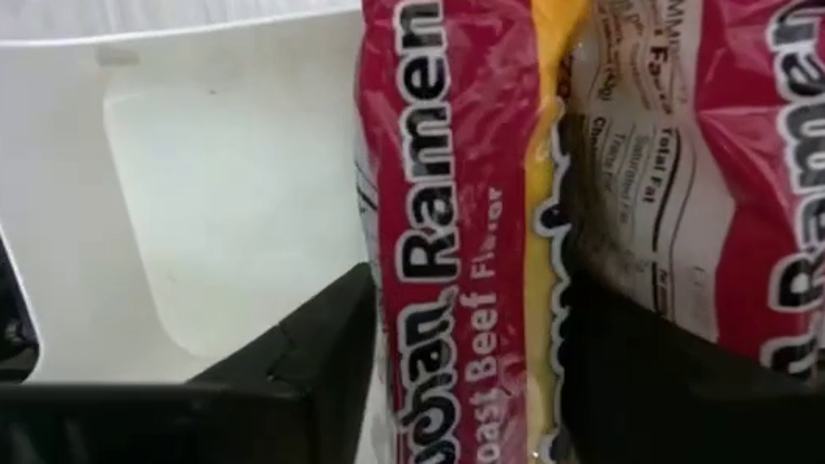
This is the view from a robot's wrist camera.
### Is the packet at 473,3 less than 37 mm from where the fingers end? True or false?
False

